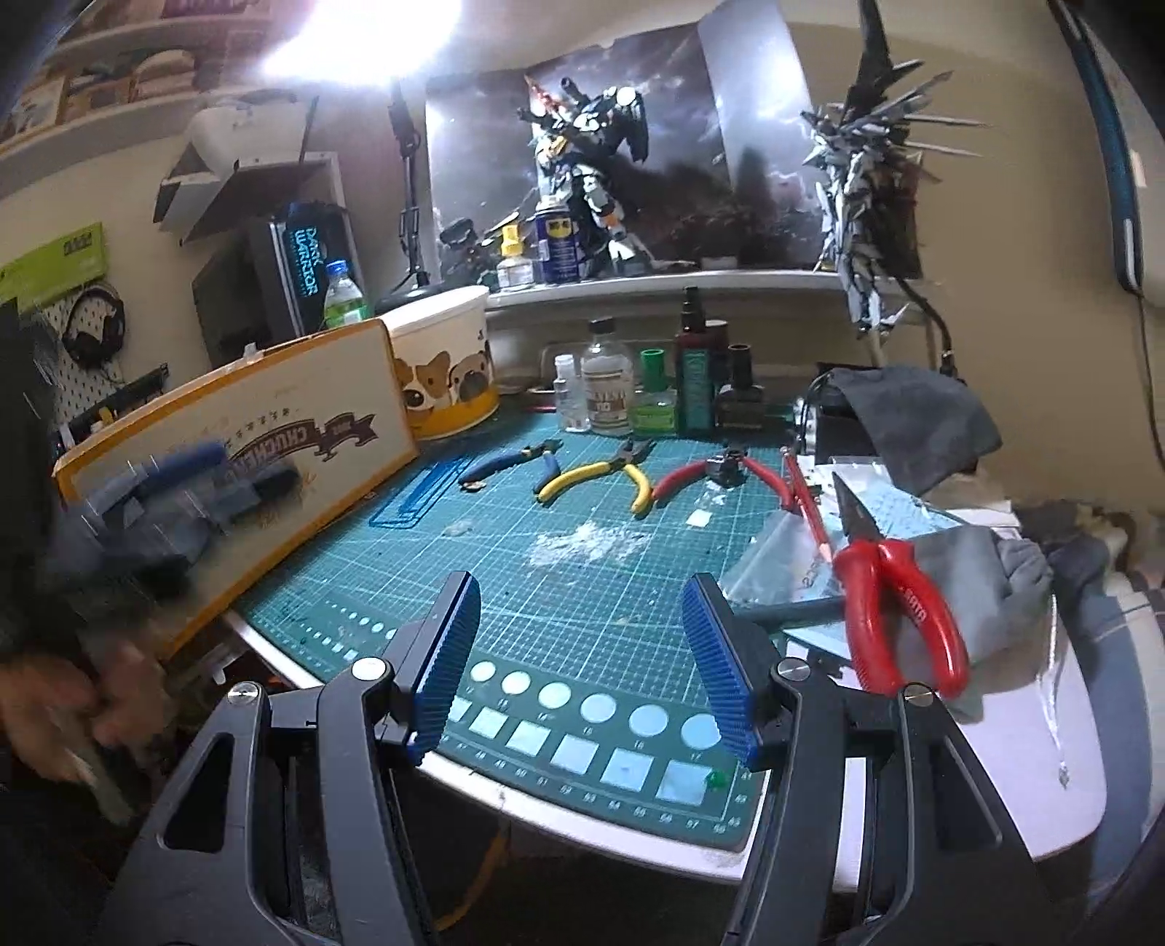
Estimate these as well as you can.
**Question:** If the photo were flipped upside down, which of the robot model at pixel x=580, y=132 or the bottle at pixel x=609, y=382 would end up nearer the bottom edge?
**Answer:** the robot model

**Question:** Calling sorted(objects, key=lambda o: o.y) on pixel coordinates with y pointing down, which is last, the bottle at pixel x=609, y=382 or the robot model at pixel x=580, y=132?
**Answer:** the bottle

